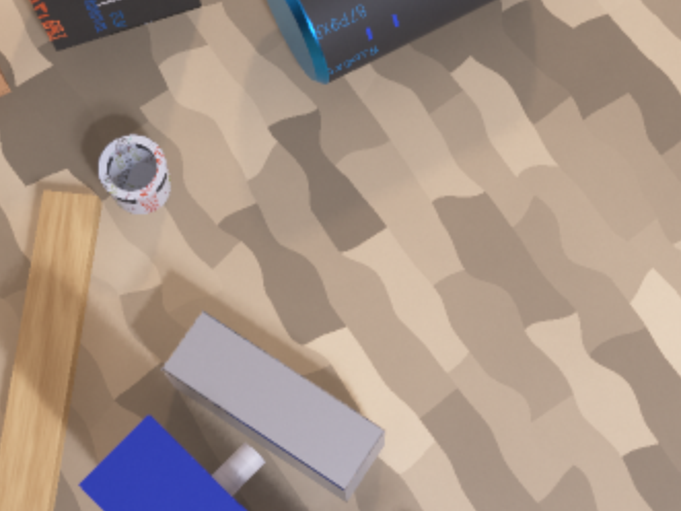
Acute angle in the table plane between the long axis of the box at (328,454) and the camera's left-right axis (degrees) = 34
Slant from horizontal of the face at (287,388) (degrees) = 0
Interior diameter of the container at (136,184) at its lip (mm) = 23
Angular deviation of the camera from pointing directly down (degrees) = 15
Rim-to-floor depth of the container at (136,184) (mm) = 24
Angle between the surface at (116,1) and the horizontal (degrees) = 90
